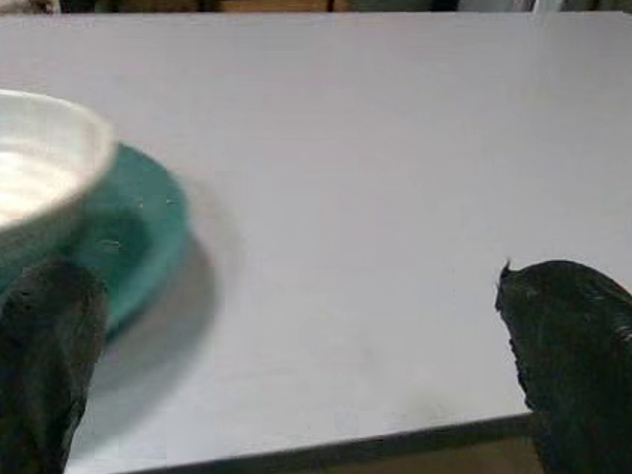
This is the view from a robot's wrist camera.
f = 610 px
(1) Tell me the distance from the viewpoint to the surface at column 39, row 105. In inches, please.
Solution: 12.2
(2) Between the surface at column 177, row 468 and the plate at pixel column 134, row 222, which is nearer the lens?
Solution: surface at column 177, row 468
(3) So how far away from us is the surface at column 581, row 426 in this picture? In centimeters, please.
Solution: 8.3
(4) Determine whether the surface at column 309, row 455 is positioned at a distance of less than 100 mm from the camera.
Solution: Nope.
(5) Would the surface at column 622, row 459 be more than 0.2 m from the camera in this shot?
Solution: Nope.
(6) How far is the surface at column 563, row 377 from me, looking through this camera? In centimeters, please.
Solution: 8.6
